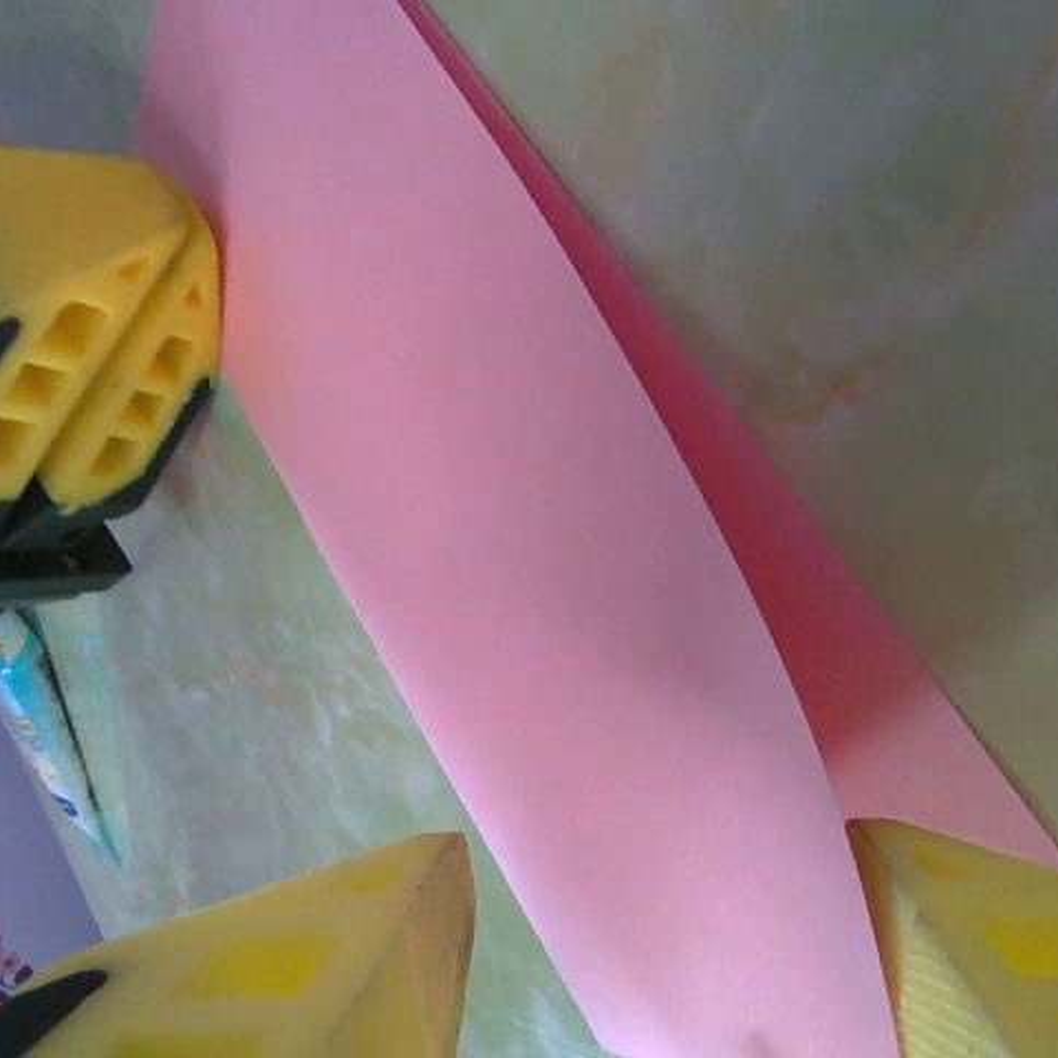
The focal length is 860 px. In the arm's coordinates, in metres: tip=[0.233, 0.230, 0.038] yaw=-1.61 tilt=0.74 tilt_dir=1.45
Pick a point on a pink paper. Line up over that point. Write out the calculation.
Pink paper: pixel (479, 461)
Where the gripper would land: (791, 752)
Offset right in the picture ≈ -0.057 m
Offset up in the picture ≈ 0.030 m
Picture right, in the arm's axes = (cos(yaw), sin(yaw)) = (cos(-1.61), sin(-1.61)) = (-0.039, -0.999)
Picture up, in the arm's axes = (-sin(yaw), cos(yaw)) = (0.999, -0.039)
Move = offset right * picture right + offset up * picture up = -0.057 * (-0.039, -0.999) + 0.030 * (0.999, -0.039) = (0.032, 0.056) m
Goal = tip + move = (0.233, 0.230) + (0.032, 0.056) = (0.265, 0.286) m
Length of the move = sqrt(0.032^2 + 0.056^2) = 0.064 m
Lined up before the move (within 0.02 m)? 0.064 >= 0.02, so no
